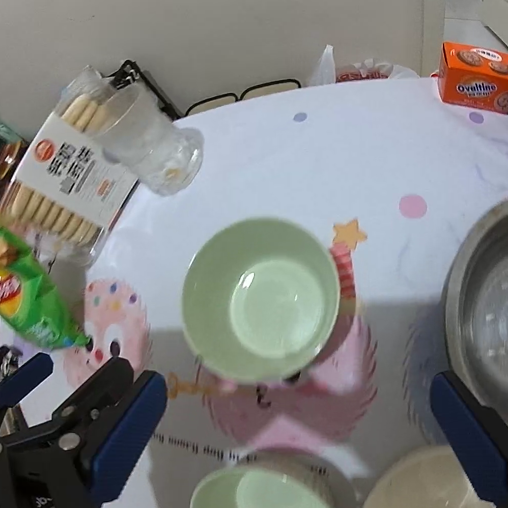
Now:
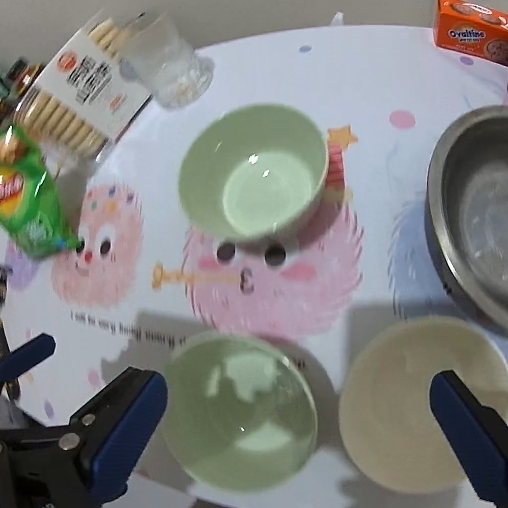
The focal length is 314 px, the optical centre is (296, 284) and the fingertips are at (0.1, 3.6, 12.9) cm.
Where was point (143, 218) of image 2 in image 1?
[149, 322]
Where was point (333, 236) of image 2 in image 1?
[346, 351]
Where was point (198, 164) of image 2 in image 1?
[200, 283]
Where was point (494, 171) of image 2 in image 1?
out of view
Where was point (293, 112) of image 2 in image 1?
[292, 227]
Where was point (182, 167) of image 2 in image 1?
[185, 287]
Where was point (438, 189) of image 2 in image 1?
[456, 301]
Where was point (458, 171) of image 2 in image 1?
[476, 275]
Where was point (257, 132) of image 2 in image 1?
[258, 244]
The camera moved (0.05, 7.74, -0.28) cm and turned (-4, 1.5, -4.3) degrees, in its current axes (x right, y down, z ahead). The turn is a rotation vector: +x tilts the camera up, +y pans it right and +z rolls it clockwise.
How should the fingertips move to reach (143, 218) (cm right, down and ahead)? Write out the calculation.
In image 1: (149, 322)
Lens distortion: too large to triangulate
Estimated depth ≈ 29.8 cm
Right of the camera ≈ -16.2 cm
Down from the camera ≈ -7.0 cm
Offset = (right, down, depth) − fingertips = (-16.2, -7.0, 29.8) − (0.1, 3.6, 12.9) = (-16.3, -10.6, 16.9) cm
Between the fingers? no
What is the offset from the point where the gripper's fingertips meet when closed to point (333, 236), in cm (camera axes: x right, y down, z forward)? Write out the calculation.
In image 1: (346, 351)
Lens distortion: small
Without the rotation = (346, 351) rotated by (4, -1.5, 4.3) degrees = (333, 331)
Parallax in y = 331 − 236 = 95 px
Pixels from centre = 331 − 284 = 47 px
Depth = (focal length × move down − pixels from centre × move ahead) ÷ parallax = (314 × 7.74 − 47 × (-0.28)) ÷ 95 = (2430.36 − (-13.16)) ÷ 95 = 2443.52 ÷ 95 = 25.7 cm
Right of the camera = (x − centre x) × depth ÷ focal length = (333 − 296) × 25.7 ÷ 314 = 3.0 cm
Down from the camera = (y − centre y) × depth ÷ focal length = (236 − 284) × 25.7 ÷ 314 = -3.9 cm
Offset = (right, down, depth) − fingertips = (3.0, -3.9, 25.7) − (0.1, 3.6, 12.9) = (2.9, -7.5, 12.8) cm
Between the fingers? no
